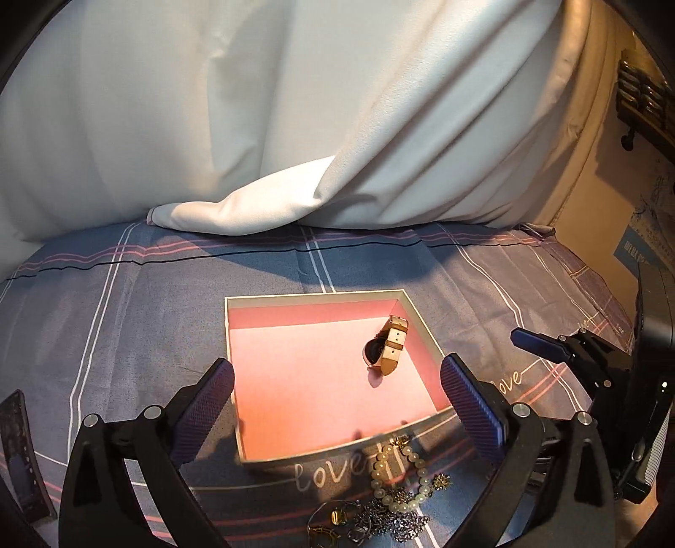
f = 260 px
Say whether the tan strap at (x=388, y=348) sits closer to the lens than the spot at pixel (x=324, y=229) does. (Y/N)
Y
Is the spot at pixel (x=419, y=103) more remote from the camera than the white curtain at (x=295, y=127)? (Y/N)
N
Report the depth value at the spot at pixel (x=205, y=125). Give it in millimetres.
roughly 267 millimetres
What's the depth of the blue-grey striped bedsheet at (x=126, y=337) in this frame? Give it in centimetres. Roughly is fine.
roughly 22 centimetres
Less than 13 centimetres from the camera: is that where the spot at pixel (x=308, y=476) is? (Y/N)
N
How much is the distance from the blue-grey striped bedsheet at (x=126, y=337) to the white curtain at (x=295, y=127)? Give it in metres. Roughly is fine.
roughly 0.32 metres
